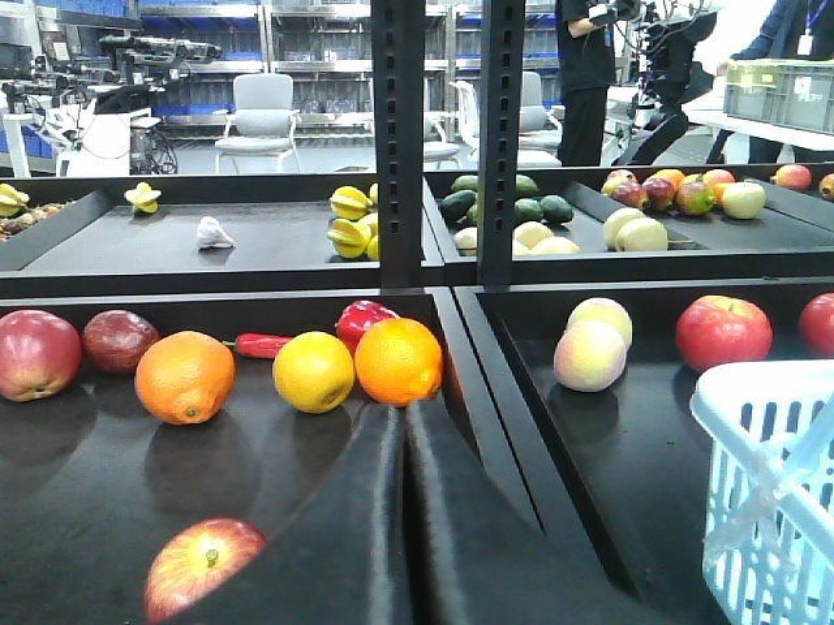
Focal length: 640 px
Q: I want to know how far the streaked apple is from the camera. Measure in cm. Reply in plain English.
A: I'd estimate 38.2 cm.
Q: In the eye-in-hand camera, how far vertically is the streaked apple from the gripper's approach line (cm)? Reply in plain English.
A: I'd say 22.4 cm down.
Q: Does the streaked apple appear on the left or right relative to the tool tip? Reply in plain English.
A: That's left.
